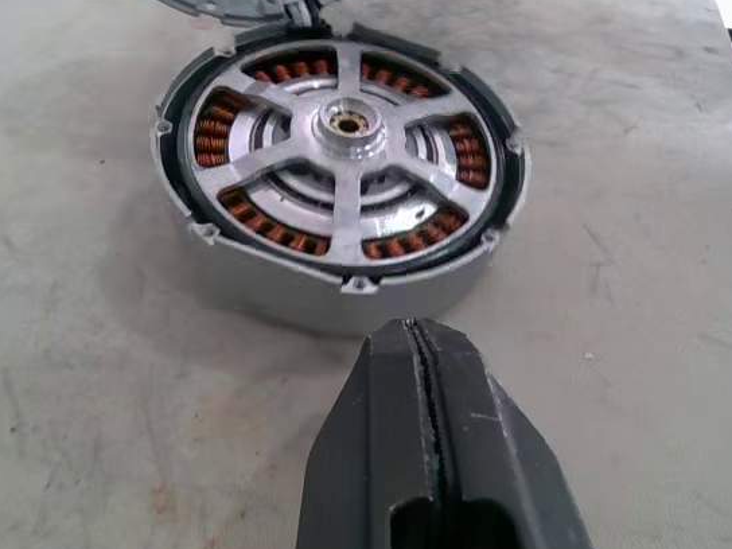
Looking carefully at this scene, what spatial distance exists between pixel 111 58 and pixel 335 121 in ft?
0.340

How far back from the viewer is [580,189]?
0.540 ft

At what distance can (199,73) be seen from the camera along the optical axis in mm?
137

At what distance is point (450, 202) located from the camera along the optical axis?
124 millimetres

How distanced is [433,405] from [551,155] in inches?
5.22

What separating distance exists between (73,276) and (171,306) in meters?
0.027

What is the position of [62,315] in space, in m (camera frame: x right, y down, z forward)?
(-0.070, 0.010, 0.122)

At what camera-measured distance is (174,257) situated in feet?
0.435

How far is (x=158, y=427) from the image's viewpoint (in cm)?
10.7

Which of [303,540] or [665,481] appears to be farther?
[665,481]

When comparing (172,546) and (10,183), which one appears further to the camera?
(10,183)

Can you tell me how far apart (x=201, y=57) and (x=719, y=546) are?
0.535ft

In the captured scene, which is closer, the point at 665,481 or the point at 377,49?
the point at 665,481

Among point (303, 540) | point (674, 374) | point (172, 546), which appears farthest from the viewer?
point (674, 374)

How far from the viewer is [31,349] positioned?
116 mm

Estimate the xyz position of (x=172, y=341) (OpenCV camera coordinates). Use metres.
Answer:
(-0.043, 0.015, 0.119)

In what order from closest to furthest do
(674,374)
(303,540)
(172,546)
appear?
(303,540)
(172,546)
(674,374)

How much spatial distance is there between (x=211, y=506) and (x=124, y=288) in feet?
0.188

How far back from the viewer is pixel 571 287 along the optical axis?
0.140 m

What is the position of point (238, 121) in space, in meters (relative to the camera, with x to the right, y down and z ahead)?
(-0.032, -0.039, 0.137)

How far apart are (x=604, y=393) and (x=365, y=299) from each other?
0.061 metres

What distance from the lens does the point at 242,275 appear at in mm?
116

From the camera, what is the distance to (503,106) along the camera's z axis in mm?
146
